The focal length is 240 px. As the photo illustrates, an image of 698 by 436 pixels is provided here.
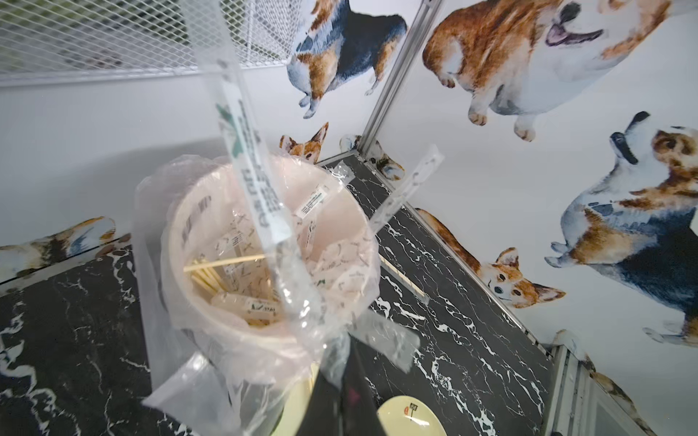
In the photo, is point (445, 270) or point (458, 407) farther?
point (445, 270)

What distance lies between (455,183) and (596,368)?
50.6cm

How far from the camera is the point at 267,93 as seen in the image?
435 mm

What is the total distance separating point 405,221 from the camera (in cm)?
65.9

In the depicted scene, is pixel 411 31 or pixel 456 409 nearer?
pixel 456 409

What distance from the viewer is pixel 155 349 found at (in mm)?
216

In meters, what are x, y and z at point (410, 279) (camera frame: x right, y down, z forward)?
(0.157, 0.143, 0.556)

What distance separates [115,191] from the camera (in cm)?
37.7

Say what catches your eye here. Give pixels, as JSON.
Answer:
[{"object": "empty clear sleeve", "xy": [260, 188]}]

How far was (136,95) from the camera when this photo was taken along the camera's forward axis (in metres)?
0.312

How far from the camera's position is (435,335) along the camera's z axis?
49.9 centimetres

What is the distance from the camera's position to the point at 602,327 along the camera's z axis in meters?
0.526

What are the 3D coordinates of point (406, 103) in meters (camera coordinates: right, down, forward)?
(0.176, -0.278, 0.663)

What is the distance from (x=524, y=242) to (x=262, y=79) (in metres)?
0.652

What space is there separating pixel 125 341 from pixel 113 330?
2.4 centimetres

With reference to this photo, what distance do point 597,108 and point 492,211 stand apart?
25.6 centimetres

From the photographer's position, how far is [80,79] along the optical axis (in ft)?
0.879

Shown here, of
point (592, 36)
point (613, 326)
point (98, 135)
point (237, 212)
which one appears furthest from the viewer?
point (613, 326)
